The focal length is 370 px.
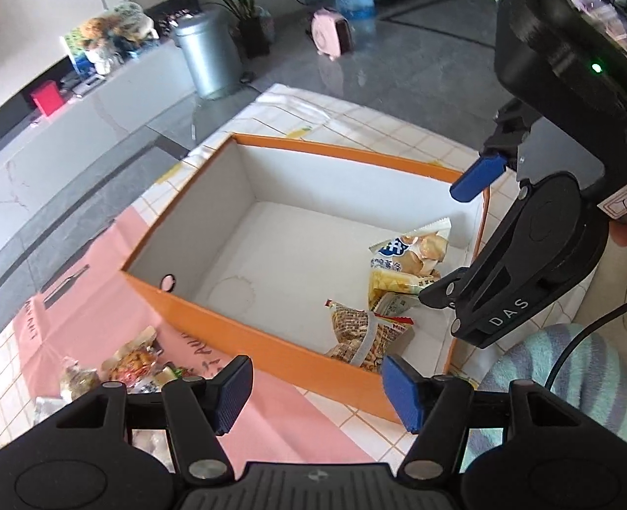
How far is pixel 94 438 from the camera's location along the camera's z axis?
59 millimetres

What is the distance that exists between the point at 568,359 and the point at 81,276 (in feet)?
1.937

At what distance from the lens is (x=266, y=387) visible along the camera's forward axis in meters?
0.336

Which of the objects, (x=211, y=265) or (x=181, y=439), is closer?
(x=181, y=439)

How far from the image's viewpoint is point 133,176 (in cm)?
131.8

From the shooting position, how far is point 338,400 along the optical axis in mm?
312

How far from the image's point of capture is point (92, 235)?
1.161m

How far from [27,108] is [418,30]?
2.170 metres

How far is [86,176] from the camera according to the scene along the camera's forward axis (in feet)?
4.612

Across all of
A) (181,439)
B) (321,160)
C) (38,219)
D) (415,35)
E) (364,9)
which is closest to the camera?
(181,439)

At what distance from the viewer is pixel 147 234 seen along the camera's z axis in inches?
13.09

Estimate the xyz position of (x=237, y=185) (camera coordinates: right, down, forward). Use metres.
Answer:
(-0.095, -0.087, 0.447)

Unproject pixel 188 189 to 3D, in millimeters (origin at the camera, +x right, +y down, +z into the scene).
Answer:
(-132, -70, 369)

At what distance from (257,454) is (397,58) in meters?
1.791

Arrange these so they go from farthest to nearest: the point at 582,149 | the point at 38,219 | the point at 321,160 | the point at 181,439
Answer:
the point at 38,219, the point at 321,160, the point at 582,149, the point at 181,439

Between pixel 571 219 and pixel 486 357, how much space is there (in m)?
0.250

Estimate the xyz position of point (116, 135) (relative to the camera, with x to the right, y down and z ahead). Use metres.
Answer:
(-0.920, -0.572, 1.476)

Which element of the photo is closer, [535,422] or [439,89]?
[535,422]

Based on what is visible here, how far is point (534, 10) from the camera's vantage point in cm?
6.4

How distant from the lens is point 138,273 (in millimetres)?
326

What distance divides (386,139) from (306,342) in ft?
1.135

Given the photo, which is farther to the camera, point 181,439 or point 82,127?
point 82,127

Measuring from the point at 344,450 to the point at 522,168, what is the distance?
0.868ft
